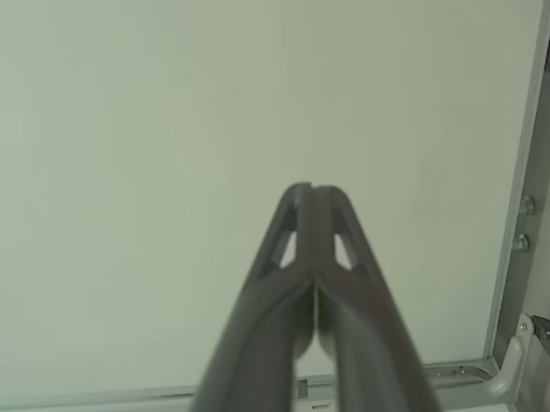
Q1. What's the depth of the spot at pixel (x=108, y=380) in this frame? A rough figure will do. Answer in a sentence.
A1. The spot at pixel (x=108, y=380) has a depth from the camera of 1.16 meters.

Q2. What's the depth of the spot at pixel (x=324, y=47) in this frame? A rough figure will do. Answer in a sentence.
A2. The spot at pixel (x=324, y=47) has a depth from the camera of 0.79 meters.

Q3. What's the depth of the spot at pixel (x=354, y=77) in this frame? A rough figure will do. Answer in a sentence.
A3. The spot at pixel (x=354, y=77) has a depth from the camera of 0.82 meters.

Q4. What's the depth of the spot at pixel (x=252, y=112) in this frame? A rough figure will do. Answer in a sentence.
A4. The spot at pixel (x=252, y=112) has a depth from the camera of 0.85 meters.

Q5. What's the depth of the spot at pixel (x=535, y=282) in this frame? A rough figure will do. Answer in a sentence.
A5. The spot at pixel (x=535, y=282) has a depth from the camera of 1.04 meters.

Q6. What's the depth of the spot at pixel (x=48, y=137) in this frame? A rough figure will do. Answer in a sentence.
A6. The spot at pixel (x=48, y=137) has a depth from the camera of 0.87 meters.

